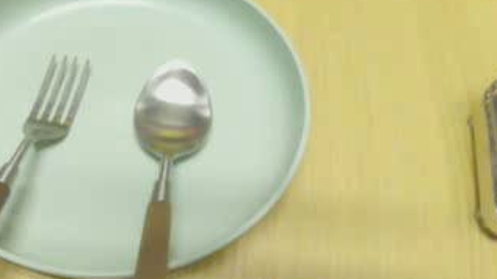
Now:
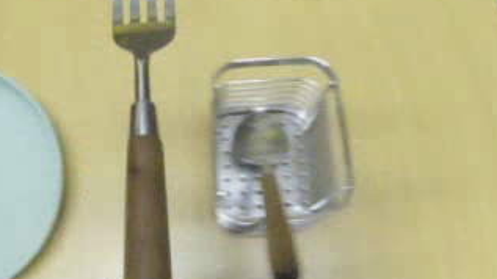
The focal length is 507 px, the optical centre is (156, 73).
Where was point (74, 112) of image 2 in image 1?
[301, 59]
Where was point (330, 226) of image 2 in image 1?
out of view
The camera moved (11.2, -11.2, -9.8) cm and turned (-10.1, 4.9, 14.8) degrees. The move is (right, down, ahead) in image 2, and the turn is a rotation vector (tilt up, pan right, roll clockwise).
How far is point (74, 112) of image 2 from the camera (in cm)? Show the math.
In image 1: (301, 59)
Lens distortion: too large to triangulate
Depth ≈ 38.5 cm
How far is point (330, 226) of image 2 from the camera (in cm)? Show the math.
In image 1: out of view, so can't triangulate
Depth ≈ 32.1 cm
